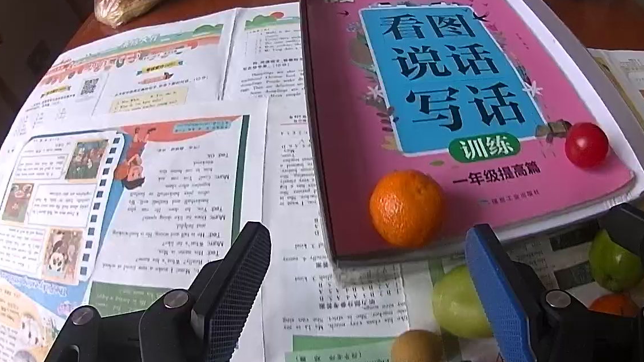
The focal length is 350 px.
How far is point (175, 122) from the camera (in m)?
0.235
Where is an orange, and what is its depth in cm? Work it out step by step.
Position in the image: (408, 201)
Edges: (369, 209), (443, 209)
Span in pixels = 443 - 369 = 74 px
Actual span ≈ 3.5 cm
Distance = focal length * actual span / span in pixels = 350 * 3.5 / 74 = 16.6 cm
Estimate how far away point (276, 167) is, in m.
0.217
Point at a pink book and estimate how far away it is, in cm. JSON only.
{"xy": [427, 73], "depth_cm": 26.1}
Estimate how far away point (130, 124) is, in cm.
23.2
